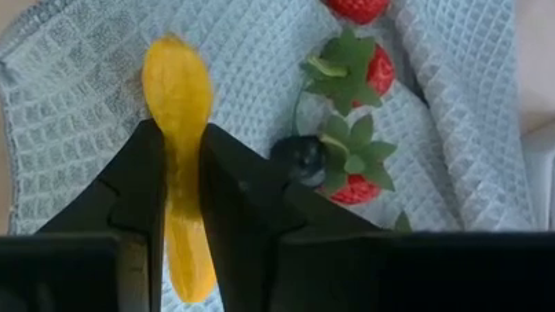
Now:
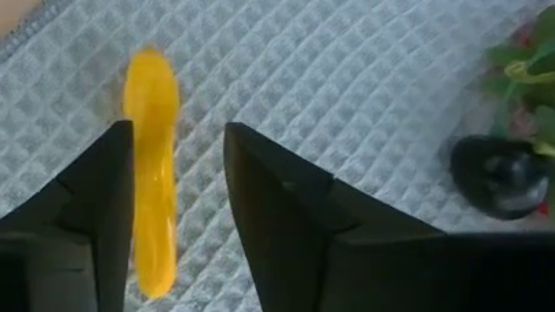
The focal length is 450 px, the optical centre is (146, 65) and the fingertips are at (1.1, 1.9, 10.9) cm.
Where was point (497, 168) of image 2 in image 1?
[298, 159]
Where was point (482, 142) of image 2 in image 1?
[290, 140]
